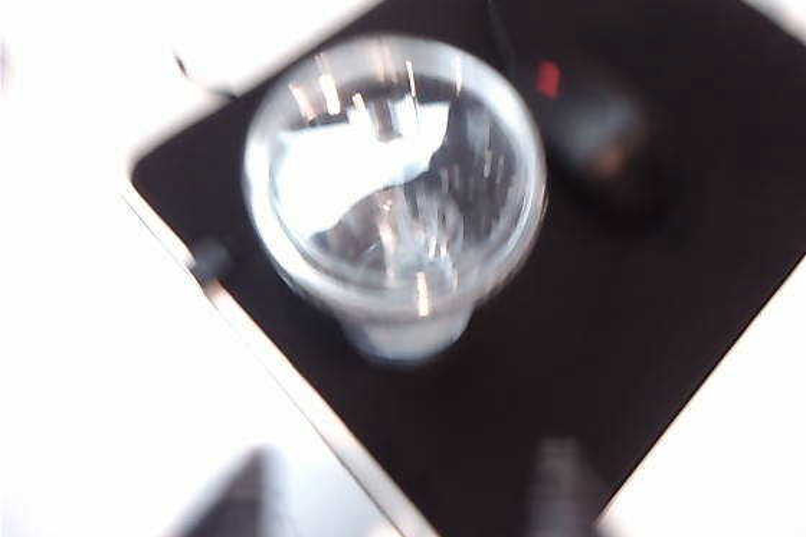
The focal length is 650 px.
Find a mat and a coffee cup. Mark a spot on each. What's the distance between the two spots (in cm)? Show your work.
Mat: at (691, 292), depth ≈ 33.7 cm
Coffee cup: at (392, 190), depth ≈ 20.8 cm
Offset across the image ≈ 14.7 cm
Depth offset = 33.7 − 20.8 = 12.9 cm
Straight-line distance = √(offset across the image² + depth offset²) = √(14.7² + 12.9²) = 19.6 cm
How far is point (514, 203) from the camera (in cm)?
21.1
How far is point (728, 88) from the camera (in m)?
0.40
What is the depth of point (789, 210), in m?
0.36
